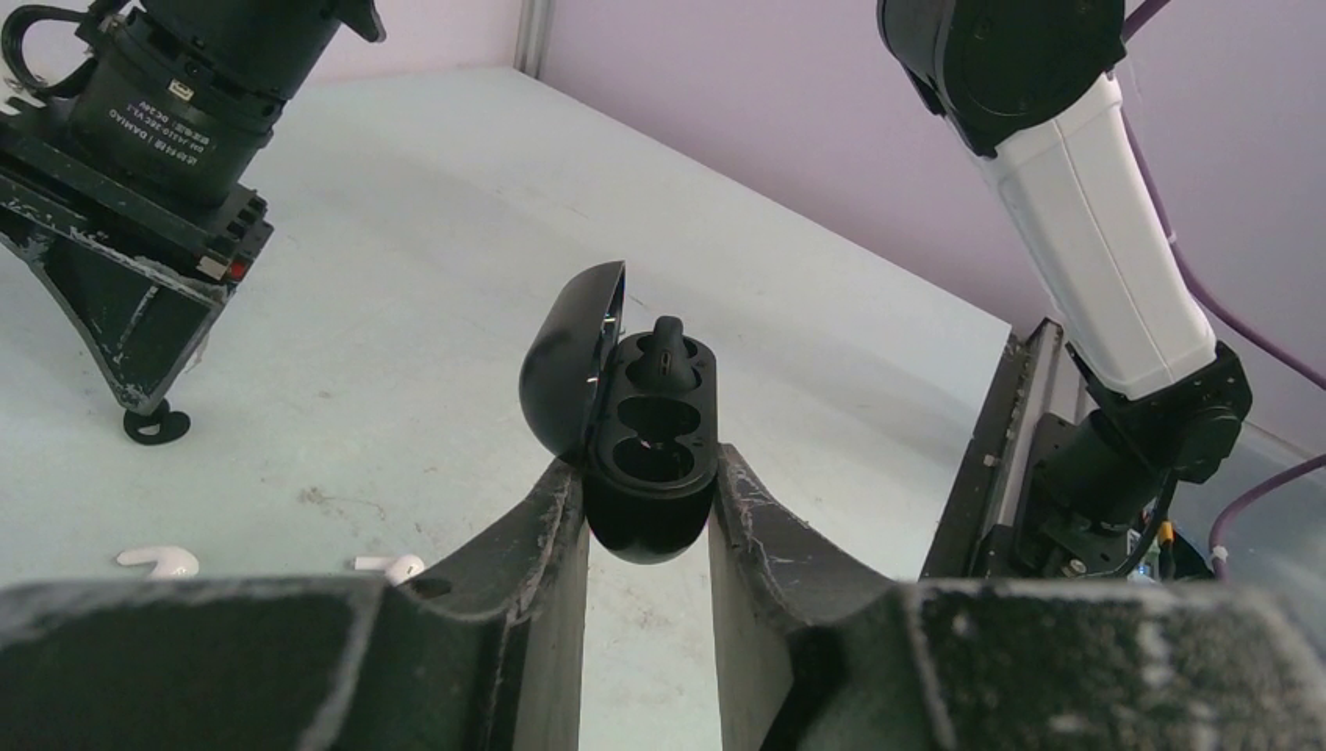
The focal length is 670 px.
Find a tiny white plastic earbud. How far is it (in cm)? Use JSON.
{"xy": [177, 562], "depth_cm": 26.7}
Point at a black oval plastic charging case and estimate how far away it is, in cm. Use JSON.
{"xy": [619, 398], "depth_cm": 12.6}
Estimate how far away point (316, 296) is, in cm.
42.8
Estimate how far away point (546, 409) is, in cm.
11.6
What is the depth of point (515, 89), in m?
0.832
